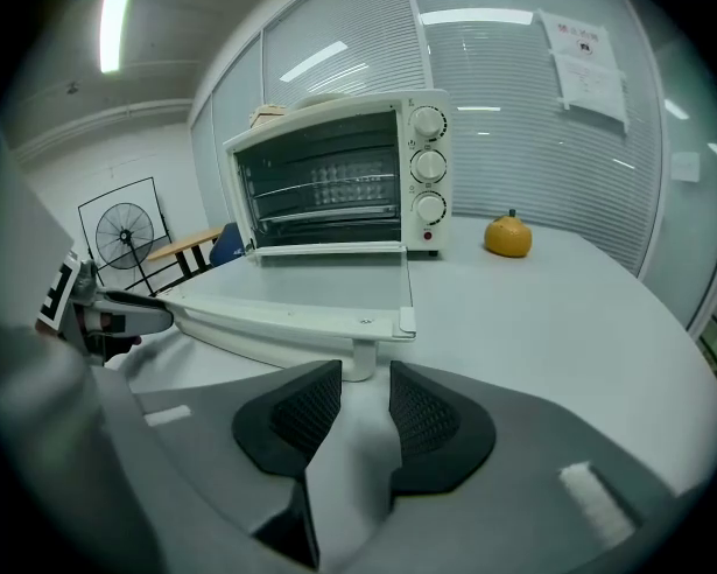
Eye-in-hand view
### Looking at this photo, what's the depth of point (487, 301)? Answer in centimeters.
Roughly 18.1 centimeters

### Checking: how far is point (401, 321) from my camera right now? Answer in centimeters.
Roughly 10.3 centimeters

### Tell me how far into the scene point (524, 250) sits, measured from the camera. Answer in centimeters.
Roughly 25.3 centimeters

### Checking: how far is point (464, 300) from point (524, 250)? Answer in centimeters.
Roughly 21.5 centimeters

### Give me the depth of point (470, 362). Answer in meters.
Roughly 0.123 meters

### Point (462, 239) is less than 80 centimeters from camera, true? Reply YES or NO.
YES

